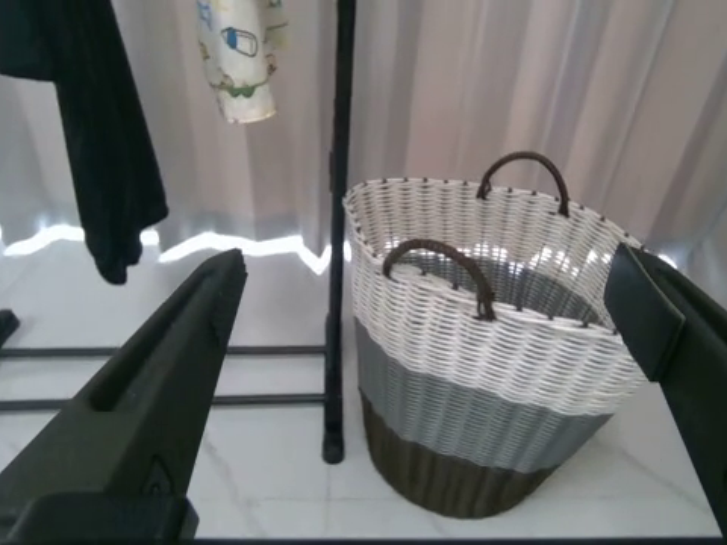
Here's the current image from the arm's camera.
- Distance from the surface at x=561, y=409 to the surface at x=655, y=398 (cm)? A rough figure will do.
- Close to 58 cm.
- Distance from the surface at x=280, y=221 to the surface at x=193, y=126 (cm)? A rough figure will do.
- Close to 36 cm.
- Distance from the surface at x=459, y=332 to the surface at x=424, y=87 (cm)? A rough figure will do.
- Close to 93 cm.
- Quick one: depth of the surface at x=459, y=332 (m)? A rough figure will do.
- Looks like 0.59 m.
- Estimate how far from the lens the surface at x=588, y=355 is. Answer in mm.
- Roughly 543 mm.
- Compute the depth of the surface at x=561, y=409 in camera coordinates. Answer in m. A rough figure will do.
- Roughly 0.60 m.
